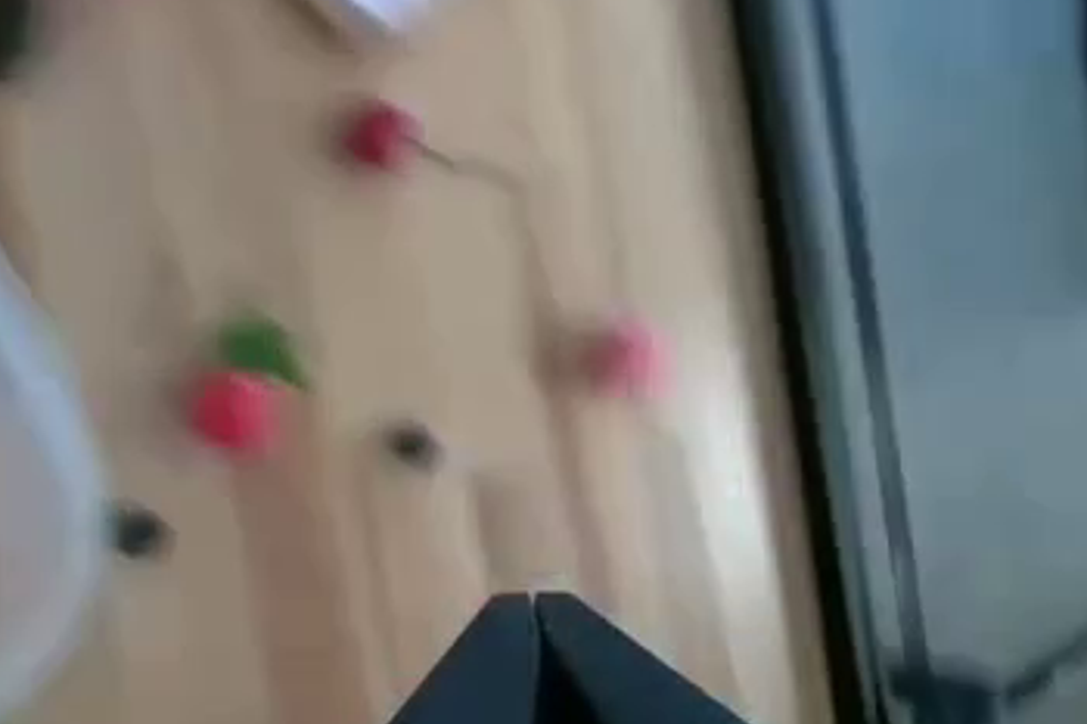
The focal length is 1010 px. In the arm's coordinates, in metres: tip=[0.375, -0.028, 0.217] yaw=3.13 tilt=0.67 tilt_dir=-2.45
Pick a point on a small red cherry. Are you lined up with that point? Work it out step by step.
Small red cherry: at (237, 396)
Spot straight below the gripper: (102, 559)
Offset right in the picture ~ 0.040 m
Offset up in the picture ~ 0.051 m
Picture right, in the arm's axes = (cos(yaw), sin(yaw)) = (cos(3.13), sin(3.13)) = (-1.000, 0.012)
Picture up, in the arm's axes = (-sin(yaw), cos(yaw)) = (-0.012, -1.000)
Move = offset right * picture right + offset up * picture up = 0.040 * (-1.000, 0.012) + 0.051 * (-0.012, -1.000) = (-0.041, -0.051) m
Goal = tip + move = (0.375, -0.028) + (-0.041, -0.051) = (0.334, -0.079) m
Distance to move = sqrt((-0.041)**2 + (-0.051)**2) = 0.065 m
Lined up (within 0.02 m)? 0.065 >= 0.02, so no
